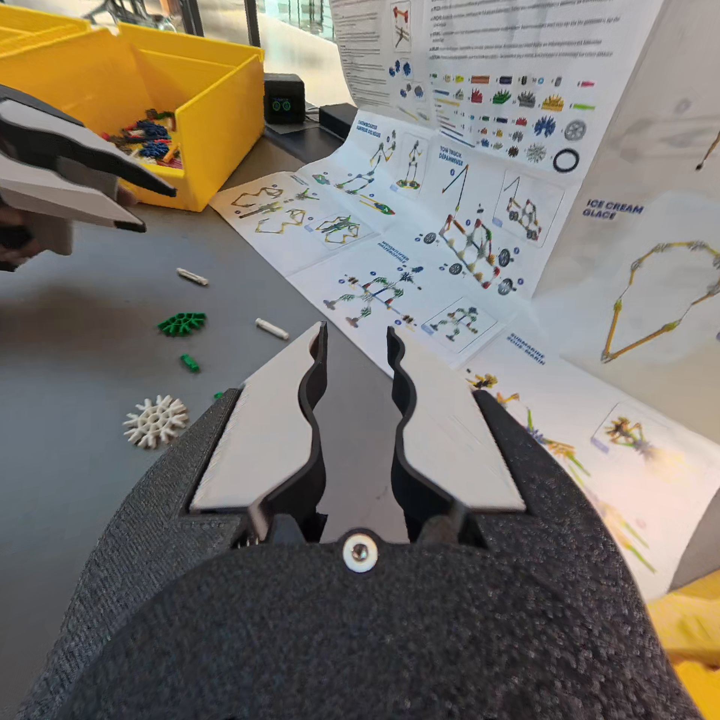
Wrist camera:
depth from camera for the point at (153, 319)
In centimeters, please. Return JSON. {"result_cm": 26.6}
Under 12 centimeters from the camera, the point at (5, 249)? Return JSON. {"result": false}
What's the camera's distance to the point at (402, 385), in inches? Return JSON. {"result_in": 4.0}
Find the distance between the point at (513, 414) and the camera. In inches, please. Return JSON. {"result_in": 9.8}
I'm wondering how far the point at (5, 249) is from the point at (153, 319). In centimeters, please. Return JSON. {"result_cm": 10.5}
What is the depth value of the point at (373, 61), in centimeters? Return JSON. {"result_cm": 35.0}
